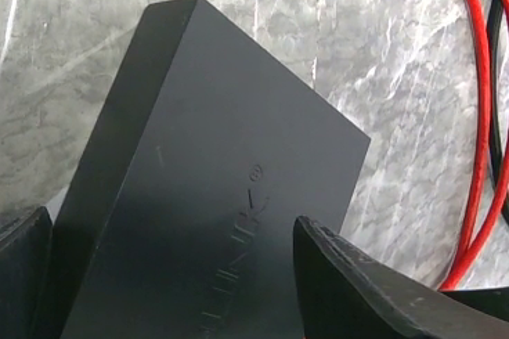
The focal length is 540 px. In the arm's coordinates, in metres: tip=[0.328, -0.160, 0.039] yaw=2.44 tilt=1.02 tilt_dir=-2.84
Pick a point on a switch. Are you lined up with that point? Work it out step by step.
Switch: pixel (194, 284)
Going straight down, the gripper lands at: (168, 226)
Gap right in the picture ≈ 0.010 m
Gap up in the picture ≈ -0.019 m
Picture right, in the arm's axes = (cos(yaw), sin(yaw)) = (cos(2.44), sin(2.44)) = (-0.764, 0.645)
Picture up, in the arm's axes = (-sin(yaw), cos(yaw)) = (-0.645, -0.764)
Move = gap right × picture right + gap up × picture up = 0.010 × (-0.764, 0.645) + (-0.019) × (-0.645, -0.764) = (0.005, 0.021) m
New position = tip + move = (0.328, -0.160) + (0.005, 0.021) = (0.333, -0.139) m
Distance to move = √(0.005² + 0.021²) = 0.022 m
Lined up (within 0.02 m)? 0.022 ≥ 0.02, so no
